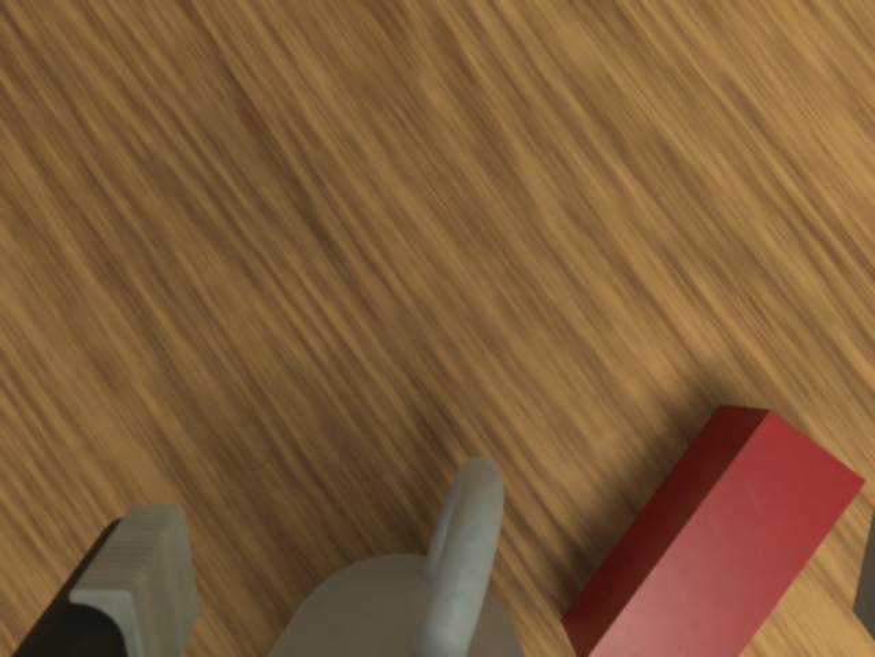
From the gripper's perspective, how far above or below its aim is the surface at (710, 303) (cm)?
Answer: Up: 0.1 centimetres
So if I just push forward from here, do I pass within 5 centimetres of the block? Write 1 for yes and 0 for no.
Answer: 0
to reach the surface at (793, 520) do the jaws go right? Write 1 for yes and 0 for no.
Answer: 1
How far does the hand need to go straight ahead to be even with the block (cm)?
Answer: ~6.2 centimetres
From the fingertips, how far forward (along the gripper axis) is the surface at (710, 303) (cm)?
Answer: ~11.9 centimetres
